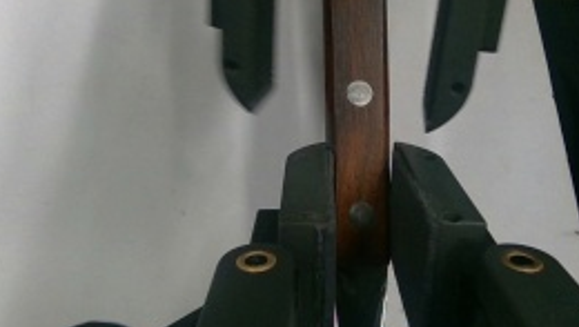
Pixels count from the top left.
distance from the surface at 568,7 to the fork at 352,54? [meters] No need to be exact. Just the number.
0.27
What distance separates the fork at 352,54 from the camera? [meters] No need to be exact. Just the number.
0.09
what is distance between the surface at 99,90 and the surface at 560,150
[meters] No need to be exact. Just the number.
0.16
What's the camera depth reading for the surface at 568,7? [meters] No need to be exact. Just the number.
0.29
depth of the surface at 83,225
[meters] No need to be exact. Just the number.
0.16
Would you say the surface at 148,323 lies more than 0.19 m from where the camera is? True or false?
False
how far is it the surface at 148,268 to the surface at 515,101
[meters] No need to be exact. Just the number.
0.14
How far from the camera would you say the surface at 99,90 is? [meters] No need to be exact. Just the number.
0.17
